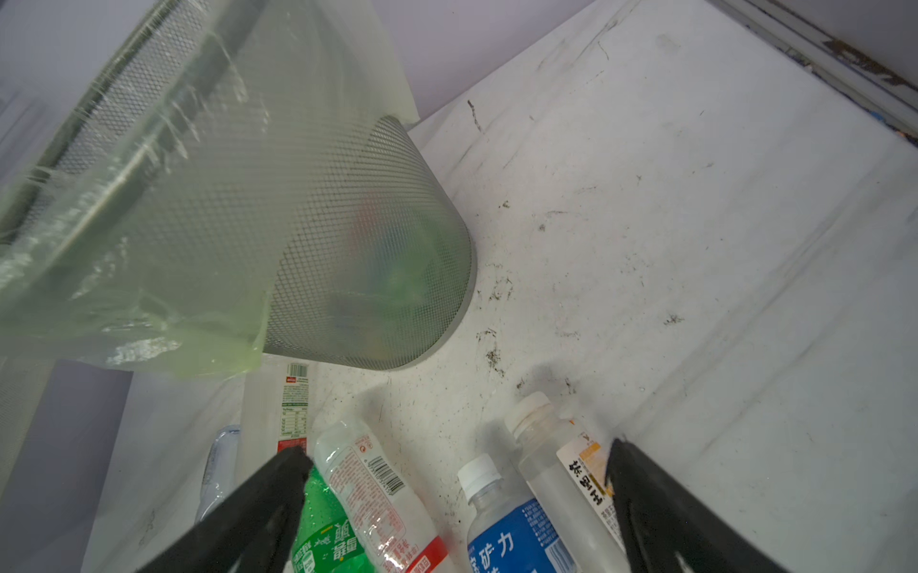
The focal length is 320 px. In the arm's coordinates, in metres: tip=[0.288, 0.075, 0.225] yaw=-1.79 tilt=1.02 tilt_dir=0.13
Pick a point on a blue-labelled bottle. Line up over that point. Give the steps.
Blue-labelled bottle: at (511, 525)
Going straight down, the gripper lands at: (567, 459)
Error right in the picture ≈ -0.041 m
Error up in the picture ≈ -0.037 m
Picture right, in the arm's axes = (cos(yaw), sin(yaw)) = (cos(-1.79), sin(-1.79)) = (-0.217, -0.976)
Picture up, in the arm's axes = (-sin(yaw), cos(yaw)) = (0.976, -0.217)
Move = error right × picture right + error up × picture up = -0.041 × (-0.217, -0.976) + (-0.037) × (0.976, -0.217) = (-0.027, 0.048) m
New position = tip + move = (0.288, 0.075) + (-0.027, 0.048) = (0.261, 0.123) m
Length of the move = √((-0.027)² + 0.048²) = 0.055 m
Lined up before the move (within 0.02 m)? 0.055 ≥ 0.02, so no
